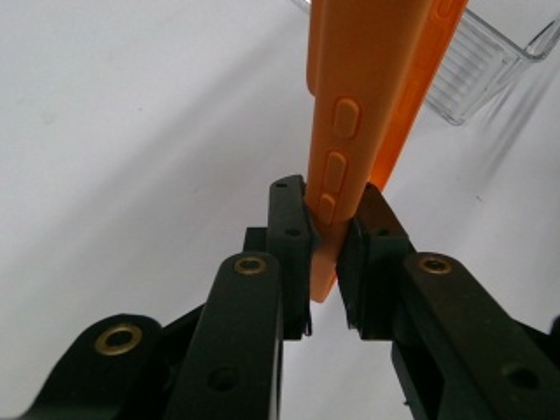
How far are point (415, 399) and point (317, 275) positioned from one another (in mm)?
50

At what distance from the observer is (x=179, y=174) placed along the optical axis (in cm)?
23.0

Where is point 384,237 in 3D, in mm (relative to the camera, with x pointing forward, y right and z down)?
(82, 23, 6)

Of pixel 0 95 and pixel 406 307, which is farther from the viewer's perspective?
pixel 0 95

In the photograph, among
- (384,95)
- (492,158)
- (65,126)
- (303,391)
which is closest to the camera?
(384,95)

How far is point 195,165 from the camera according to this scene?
0.763 feet

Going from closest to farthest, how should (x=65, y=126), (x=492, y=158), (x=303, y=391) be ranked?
(x=303, y=391)
(x=65, y=126)
(x=492, y=158)

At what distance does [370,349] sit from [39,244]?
7.45 inches

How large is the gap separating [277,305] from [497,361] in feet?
0.11

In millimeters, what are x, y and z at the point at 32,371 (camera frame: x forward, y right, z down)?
(188, -120, 79)

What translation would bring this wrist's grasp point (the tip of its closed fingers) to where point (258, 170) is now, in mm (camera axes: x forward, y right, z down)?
(126, -28, -26)

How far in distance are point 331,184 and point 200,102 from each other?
186mm

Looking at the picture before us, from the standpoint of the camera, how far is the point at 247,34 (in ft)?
0.88

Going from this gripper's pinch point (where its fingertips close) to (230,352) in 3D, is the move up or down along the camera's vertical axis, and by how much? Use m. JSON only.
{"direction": "down", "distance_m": 0.018}

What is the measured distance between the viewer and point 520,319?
230 mm

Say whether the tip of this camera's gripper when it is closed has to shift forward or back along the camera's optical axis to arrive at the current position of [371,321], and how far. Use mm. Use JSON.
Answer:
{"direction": "back", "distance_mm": 26}

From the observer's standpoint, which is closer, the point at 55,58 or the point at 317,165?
the point at 317,165

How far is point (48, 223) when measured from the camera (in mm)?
211

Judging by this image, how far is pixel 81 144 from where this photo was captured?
0.745 ft

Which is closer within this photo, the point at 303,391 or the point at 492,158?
the point at 303,391

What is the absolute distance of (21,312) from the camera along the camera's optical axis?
19.6 centimetres

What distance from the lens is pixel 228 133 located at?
242mm

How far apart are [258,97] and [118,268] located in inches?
5.39

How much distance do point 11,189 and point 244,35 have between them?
17.4 centimetres

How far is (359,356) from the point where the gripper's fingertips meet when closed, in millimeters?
131

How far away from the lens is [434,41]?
0.10 m

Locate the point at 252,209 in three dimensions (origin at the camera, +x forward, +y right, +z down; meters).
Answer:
(0.229, -0.016, -0.001)
